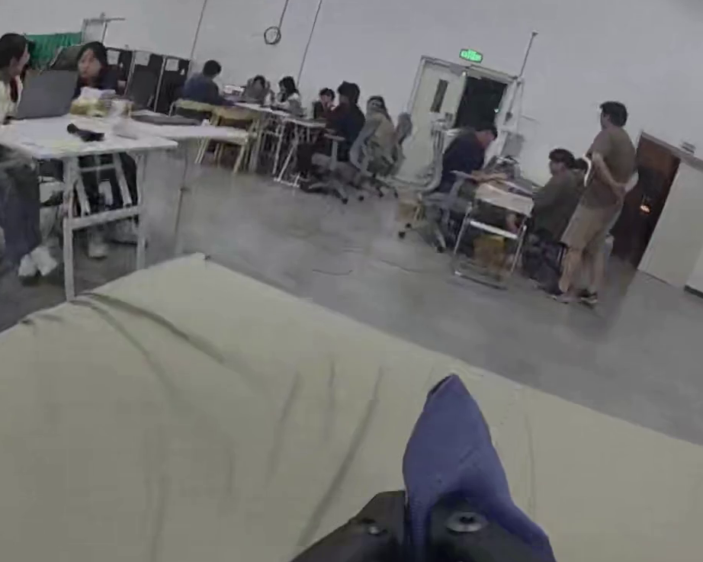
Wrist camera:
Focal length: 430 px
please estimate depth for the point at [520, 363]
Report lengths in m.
2.26m.

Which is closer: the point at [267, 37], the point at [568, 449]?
The point at [568, 449].

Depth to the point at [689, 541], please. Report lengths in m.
0.57m.

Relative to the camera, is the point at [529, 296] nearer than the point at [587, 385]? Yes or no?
No.

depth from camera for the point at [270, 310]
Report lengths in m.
1.08m.

